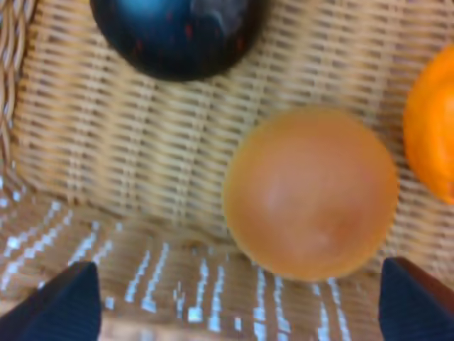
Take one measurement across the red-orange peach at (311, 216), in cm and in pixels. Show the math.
Real span ≈ 6.5 cm
Edge pixels: (311, 107), (311, 280)
Span in pixels = 280 - 107 = 173 px
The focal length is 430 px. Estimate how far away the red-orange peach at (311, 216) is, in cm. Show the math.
Depth = focal length · real span / span in pixels = 430 · 6.5 / 173 = 16.2 cm
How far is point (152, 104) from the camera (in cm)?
19.3
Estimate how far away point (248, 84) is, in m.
0.190
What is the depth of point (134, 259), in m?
0.176
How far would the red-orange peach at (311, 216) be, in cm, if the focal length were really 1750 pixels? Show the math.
Depth = focal length · real span / span in pixels = 1750 · 6.5 / 173 = 65.8 cm
